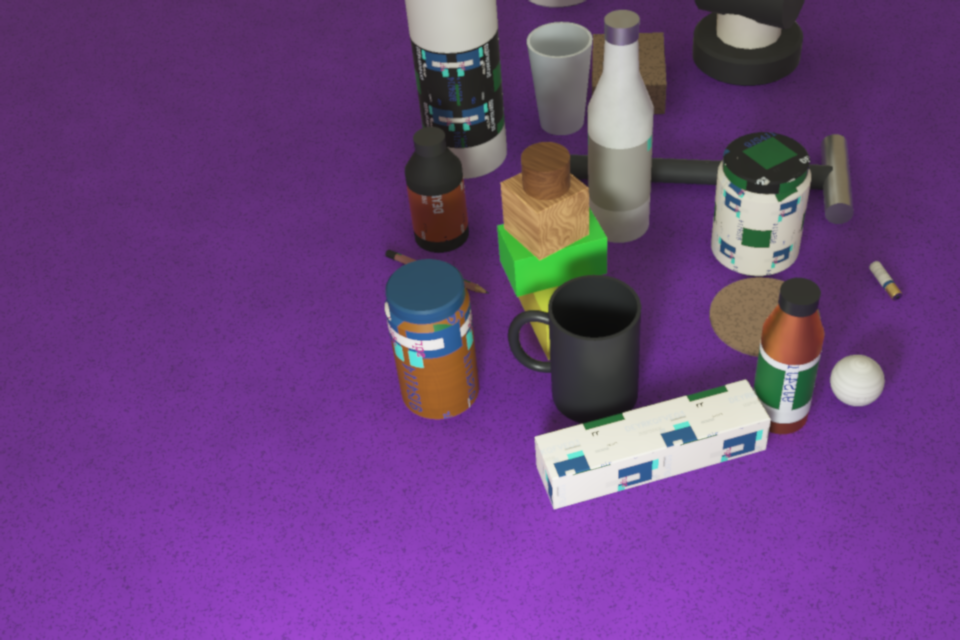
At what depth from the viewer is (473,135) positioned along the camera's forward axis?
1.176 m

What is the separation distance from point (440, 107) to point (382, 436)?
36.4 cm

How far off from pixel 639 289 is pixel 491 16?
0.984ft

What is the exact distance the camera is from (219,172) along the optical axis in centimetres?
125.4

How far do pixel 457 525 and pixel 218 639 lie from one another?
0.658ft

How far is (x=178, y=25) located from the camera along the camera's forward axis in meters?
1.480

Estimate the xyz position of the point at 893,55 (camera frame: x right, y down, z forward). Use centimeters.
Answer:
(47.6, -30.4, 131.3)

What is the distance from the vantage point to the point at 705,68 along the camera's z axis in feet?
4.278

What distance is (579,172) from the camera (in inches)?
46.56

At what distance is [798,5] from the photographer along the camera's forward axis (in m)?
1.263

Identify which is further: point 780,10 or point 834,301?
point 780,10

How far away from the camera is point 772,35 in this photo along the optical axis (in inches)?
50.34

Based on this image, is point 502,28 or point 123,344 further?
point 502,28

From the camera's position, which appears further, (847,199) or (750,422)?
(847,199)

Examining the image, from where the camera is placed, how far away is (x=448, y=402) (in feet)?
3.163

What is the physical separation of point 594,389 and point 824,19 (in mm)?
688

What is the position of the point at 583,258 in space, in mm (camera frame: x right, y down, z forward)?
(91, -54, 999)
